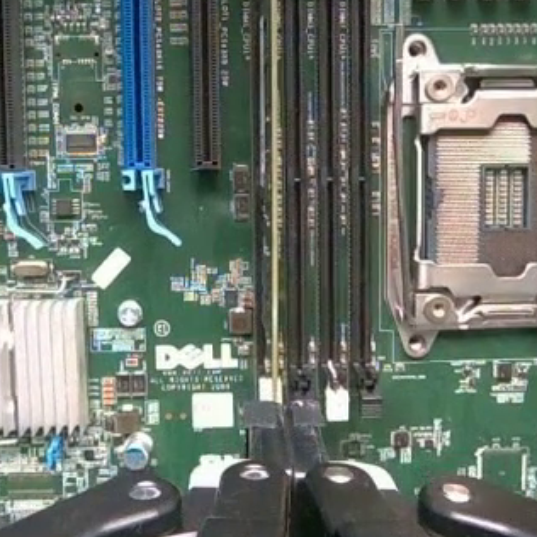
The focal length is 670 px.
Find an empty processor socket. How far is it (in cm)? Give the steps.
Location: (510, 197)
Endpoints: (500, 65), (504, 327)
Span in pixels = √((504 − 500)² + (327 − 65)²) = 262 px
Actual span ≈ 8.4 cm
Depth = focal length × actual span ÷ span in pixels = 670 × 8.4 ÷ 262 = 21.5 cm
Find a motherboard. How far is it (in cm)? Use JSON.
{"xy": [208, 327], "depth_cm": 21.8}
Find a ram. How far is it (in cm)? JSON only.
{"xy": [277, 138], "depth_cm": 21.3}
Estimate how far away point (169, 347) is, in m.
0.218
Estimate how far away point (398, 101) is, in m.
0.199
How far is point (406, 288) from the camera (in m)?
0.216
